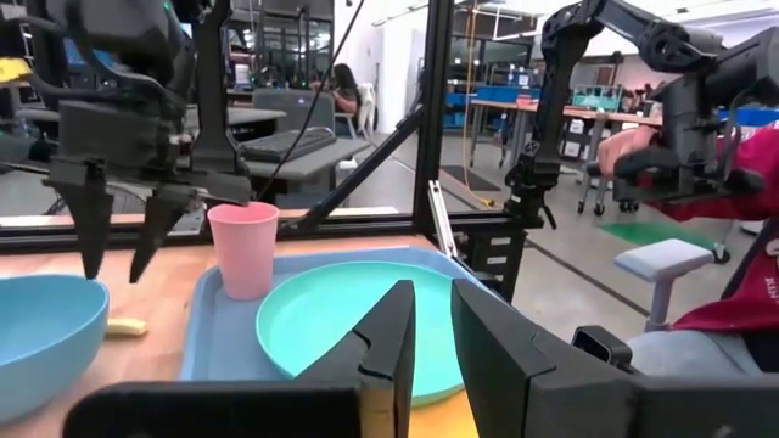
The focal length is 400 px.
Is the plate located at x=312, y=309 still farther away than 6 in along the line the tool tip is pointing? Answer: Yes.
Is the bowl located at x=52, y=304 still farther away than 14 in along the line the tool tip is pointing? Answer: No.
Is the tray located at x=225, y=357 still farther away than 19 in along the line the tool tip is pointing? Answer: No.
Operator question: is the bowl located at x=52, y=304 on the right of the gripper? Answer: No.
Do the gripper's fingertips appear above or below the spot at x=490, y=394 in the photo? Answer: Above.
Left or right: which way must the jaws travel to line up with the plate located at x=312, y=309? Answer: left
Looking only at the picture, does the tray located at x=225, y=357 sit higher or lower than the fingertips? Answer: Lower.
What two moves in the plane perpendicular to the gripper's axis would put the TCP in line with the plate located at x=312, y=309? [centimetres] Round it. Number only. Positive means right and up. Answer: (-11, -20)
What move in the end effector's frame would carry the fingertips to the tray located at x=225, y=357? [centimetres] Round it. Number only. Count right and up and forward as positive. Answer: (-18, -20, 23)
